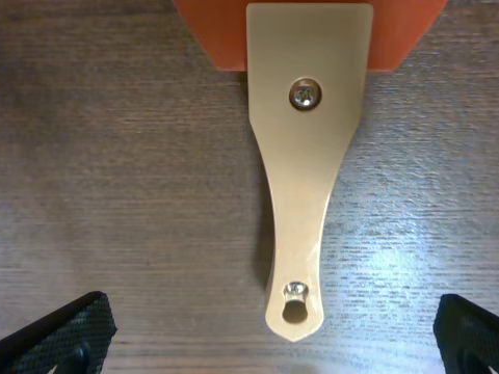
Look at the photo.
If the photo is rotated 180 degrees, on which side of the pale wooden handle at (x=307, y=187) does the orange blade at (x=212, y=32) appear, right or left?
right
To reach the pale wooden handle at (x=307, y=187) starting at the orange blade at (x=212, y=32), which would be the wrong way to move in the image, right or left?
left
